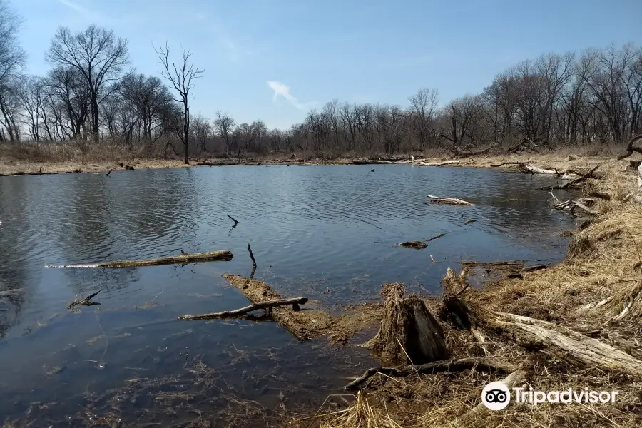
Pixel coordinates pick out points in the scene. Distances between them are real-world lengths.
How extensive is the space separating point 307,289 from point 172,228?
7801 millimetres

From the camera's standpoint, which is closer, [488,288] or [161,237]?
[488,288]

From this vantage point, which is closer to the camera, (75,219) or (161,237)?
(161,237)

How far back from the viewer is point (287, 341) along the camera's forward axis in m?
5.90

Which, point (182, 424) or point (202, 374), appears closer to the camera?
point (182, 424)

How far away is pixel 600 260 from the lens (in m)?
7.87

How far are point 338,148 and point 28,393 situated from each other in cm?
7735

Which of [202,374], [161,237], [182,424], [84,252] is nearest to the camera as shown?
[182,424]

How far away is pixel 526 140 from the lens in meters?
52.5

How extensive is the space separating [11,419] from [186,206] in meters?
15.4

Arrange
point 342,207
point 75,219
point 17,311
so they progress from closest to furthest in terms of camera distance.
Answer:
point 17,311 → point 75,219 → point 342,207

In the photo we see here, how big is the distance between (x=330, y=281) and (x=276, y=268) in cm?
162

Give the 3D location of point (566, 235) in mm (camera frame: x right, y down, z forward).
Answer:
(8116, 695, 12508)

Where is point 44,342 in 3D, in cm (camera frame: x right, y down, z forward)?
(-430, 199, 589)

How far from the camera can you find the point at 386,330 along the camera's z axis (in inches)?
214

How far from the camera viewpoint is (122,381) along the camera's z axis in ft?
16.0

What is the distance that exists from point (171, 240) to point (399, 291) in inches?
354

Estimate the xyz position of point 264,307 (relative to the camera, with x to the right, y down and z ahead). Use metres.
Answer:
(-1.02, 1.68, 6.79)

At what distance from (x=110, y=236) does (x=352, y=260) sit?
8.24 meters

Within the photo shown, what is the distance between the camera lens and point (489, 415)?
10.9 feet

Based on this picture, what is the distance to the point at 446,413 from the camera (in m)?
3.66

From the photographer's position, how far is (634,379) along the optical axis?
131 inches

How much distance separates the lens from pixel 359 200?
834 inches
